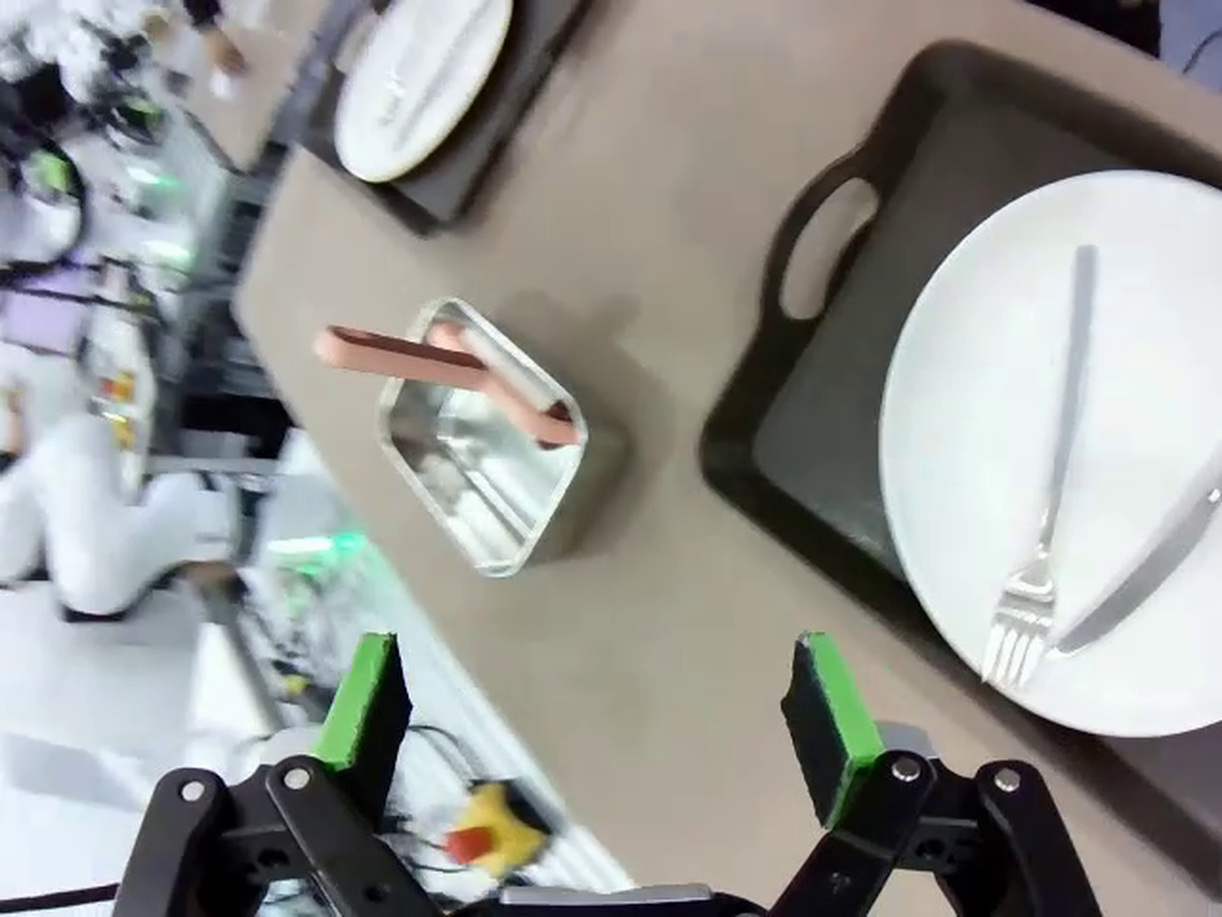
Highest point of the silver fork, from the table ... 1.6 centimetres.
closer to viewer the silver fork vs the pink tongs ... The silver fork.
